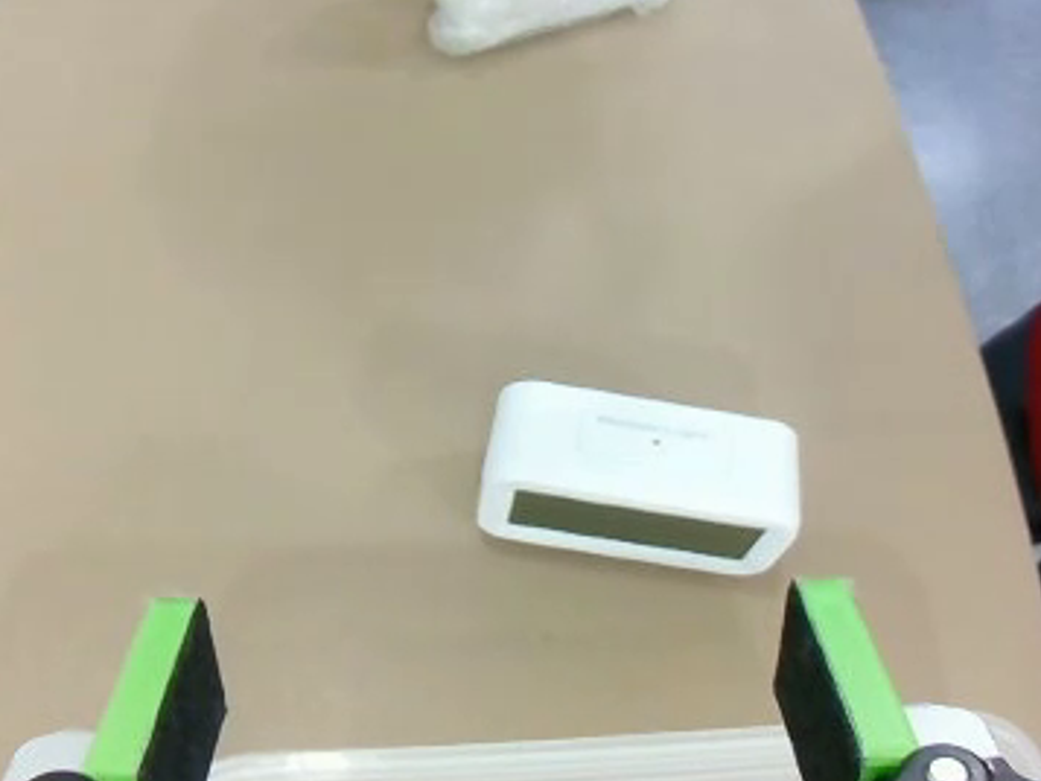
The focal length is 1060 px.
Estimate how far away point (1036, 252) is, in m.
1.754
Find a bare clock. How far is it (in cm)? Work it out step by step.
Pixel: (642, 470)
Edges: (484, 455), (801, 505)
Size in pixels = sqrt((801 - 484)^2 + (505 - 455)^2) = 321 px
True size ≈ 13.5 cm
Depth = focal length * true size / size in pixels = 1060 * 13.5 / 321 = 44.6 cm
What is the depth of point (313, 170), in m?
0.588
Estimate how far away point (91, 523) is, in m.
0.473
